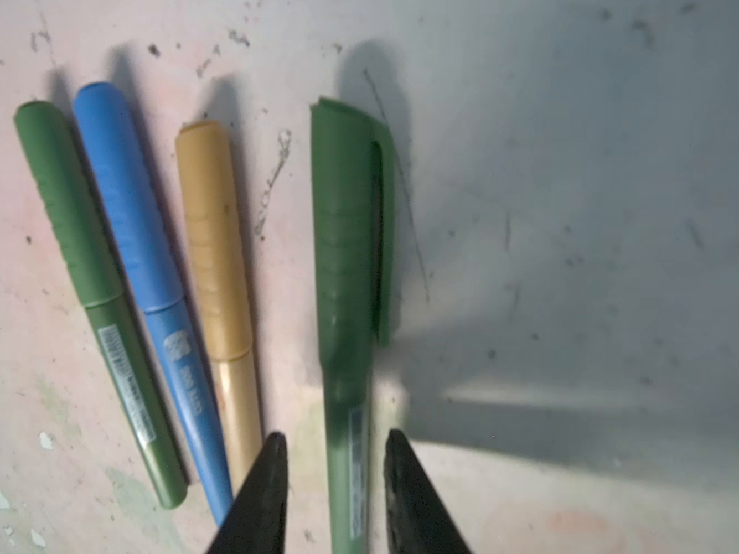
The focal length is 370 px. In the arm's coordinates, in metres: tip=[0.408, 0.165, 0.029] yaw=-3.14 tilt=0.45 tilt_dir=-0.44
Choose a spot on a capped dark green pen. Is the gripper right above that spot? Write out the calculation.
Capped dark green pen: pixel (351, 247)
Spot straight below the gripper: (332, 439)
Gap right in the image ≈ 0.005 m
Gap up in the image ≈ 0.051 m
Image right, in the arm's axes = (cos(yaw), sin(yaw)) = (cos(-3.14), sin(-3.14)) = (-1.000, -0.002)
Image up, in the arm's axes = (-sin(yaw), cos(yaw)) = (0.002, -1.000)
Move = gap right · image right + gap up · image up = 0.005 · (-1.000, -0.002) + 0.051 · (0.002, -1.000) = (-0.005, -0.051) m
Target = tip + move = (0.408, 0.165) + (-0.005, -0.051) = (0.403, 0.114) m
Length of the move = √((-0.005)² + (-0.051)²) = 0.051 m
Lined up (within 0.02 m)? 0.051 ≥ 0.02, so no
